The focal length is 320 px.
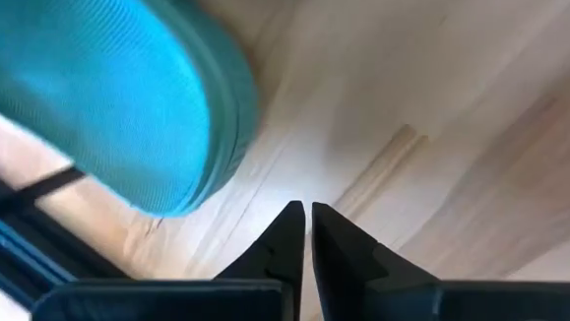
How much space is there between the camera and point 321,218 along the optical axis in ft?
0.296

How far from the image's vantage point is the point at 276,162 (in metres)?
0.138

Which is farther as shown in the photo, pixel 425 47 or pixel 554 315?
pixel 425 47

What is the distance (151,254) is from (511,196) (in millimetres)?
182

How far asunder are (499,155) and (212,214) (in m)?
0.125

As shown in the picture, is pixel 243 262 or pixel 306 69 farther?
pixel 306 69

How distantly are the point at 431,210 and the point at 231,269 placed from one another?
0.305ft

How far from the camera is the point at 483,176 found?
0.375 ft

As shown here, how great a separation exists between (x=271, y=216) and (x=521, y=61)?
4.35 inches

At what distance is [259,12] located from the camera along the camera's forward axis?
0.379ft

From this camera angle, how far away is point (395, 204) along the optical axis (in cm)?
12.9

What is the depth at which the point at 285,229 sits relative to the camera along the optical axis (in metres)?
0.080

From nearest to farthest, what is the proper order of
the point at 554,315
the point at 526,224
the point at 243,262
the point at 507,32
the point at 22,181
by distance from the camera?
the point at 554,315 → the point at 243,262 → the point at 507,32 → the point at 526,224 → the point at 22,181

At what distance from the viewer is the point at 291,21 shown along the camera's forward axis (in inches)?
4.46

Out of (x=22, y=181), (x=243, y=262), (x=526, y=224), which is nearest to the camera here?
(x=243, y=262)

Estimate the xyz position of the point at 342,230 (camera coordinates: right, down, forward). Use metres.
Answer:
(0.015, 0.018, 0.082)

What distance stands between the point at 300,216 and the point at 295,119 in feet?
0.155

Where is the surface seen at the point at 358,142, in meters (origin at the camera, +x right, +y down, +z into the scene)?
(0.029, -0.007, 0.123)

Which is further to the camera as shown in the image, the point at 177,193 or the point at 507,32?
the point at 177,193

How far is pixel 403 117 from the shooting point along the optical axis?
0.377 ft

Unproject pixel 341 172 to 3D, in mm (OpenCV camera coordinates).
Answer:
(23, 5, 131)

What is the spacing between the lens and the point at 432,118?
0.112 meters

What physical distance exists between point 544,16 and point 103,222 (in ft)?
0.728
